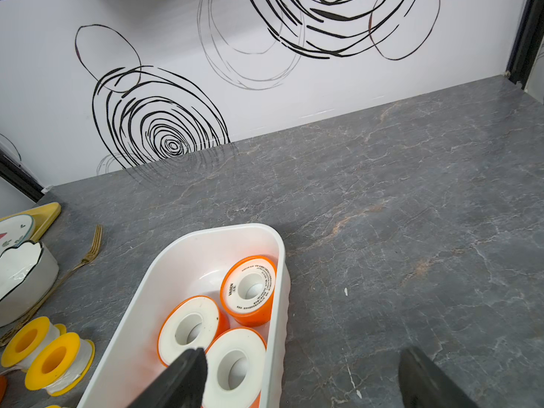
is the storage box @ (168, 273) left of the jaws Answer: Yes
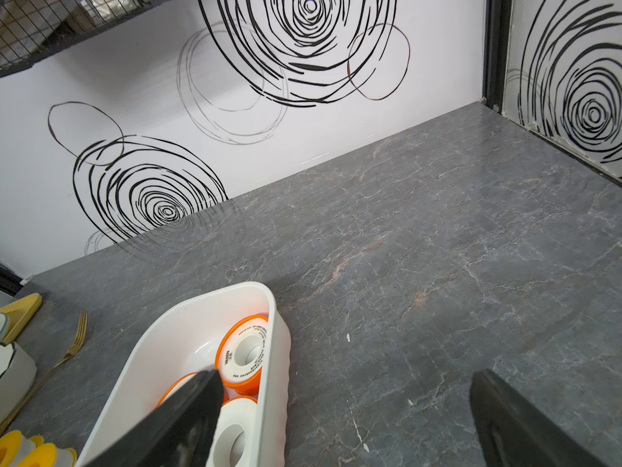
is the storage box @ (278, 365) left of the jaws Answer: Yes
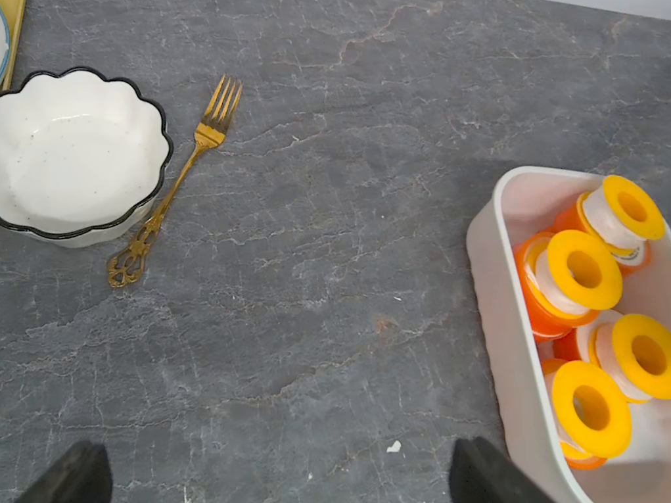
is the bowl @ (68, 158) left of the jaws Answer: Yes
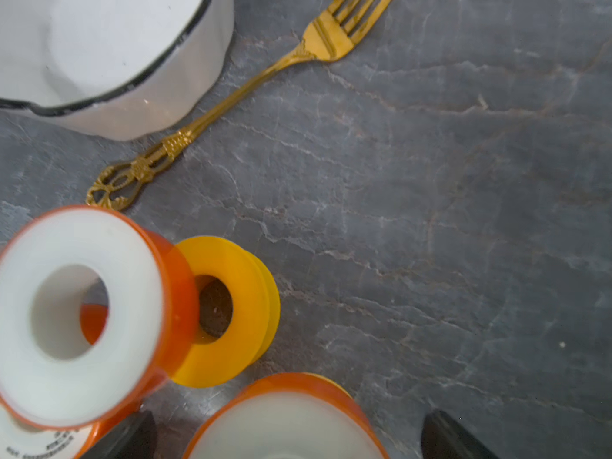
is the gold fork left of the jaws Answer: No
